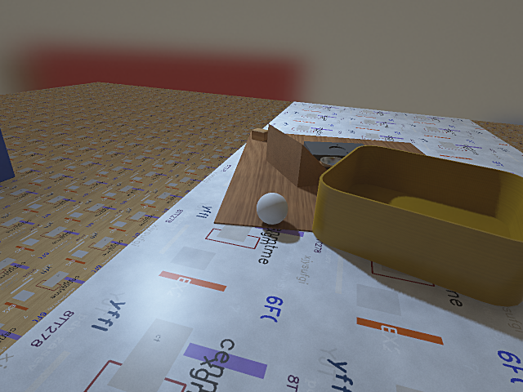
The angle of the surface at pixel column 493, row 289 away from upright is 0 deg.
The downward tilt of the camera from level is 26 deg.
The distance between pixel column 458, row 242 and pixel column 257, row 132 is 20.4 inches.
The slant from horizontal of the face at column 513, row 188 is 90 deg.
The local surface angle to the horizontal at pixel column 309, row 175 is 90 deg.
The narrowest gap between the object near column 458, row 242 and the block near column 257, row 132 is 10.8 inches.
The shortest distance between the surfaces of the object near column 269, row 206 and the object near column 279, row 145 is 4.0 inches.
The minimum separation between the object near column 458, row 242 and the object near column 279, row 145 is 0.9 inches.
